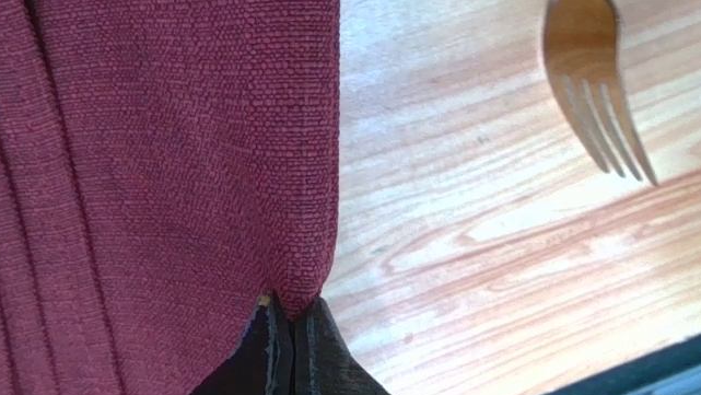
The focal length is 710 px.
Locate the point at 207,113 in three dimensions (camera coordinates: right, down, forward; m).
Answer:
(-0.029, -0.017, 0.144)

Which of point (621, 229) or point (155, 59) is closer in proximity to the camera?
point (155, 59)

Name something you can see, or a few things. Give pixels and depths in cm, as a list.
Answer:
- fork (585,38): 18.0 cm

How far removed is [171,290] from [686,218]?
16.5 centimetres

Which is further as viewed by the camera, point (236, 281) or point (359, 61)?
point (359, 61)

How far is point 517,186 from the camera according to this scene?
0.688ft

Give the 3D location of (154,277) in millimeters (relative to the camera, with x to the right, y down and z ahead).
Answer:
(-48, 20, 170)

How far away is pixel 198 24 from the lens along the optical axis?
5.42 inches

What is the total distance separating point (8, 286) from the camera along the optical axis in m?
0.17

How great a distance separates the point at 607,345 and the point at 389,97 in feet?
0.42

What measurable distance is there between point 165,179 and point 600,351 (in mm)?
168

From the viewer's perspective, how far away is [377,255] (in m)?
0.21

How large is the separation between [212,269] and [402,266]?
0.225 feet

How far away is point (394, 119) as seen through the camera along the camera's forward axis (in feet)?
0.62

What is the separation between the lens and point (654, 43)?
7.96 inches

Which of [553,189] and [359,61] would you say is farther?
[553,189]

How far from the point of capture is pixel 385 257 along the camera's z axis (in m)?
0.21

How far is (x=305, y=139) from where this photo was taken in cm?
13.3
